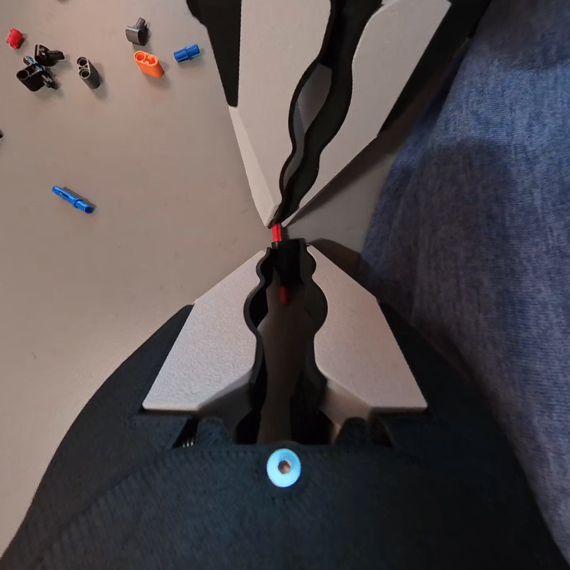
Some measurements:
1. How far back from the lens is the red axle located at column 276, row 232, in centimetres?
15.0 centimetres.
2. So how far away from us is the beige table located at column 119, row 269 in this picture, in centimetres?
15.5 centimetres.
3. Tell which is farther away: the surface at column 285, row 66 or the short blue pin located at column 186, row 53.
The short blue pin located at column 186, row 53.
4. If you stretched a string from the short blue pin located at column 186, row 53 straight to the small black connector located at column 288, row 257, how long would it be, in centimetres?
14.1 centimetres.
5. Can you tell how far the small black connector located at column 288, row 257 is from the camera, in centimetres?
14.8 centimetres.
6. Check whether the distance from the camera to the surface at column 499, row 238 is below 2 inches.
No.
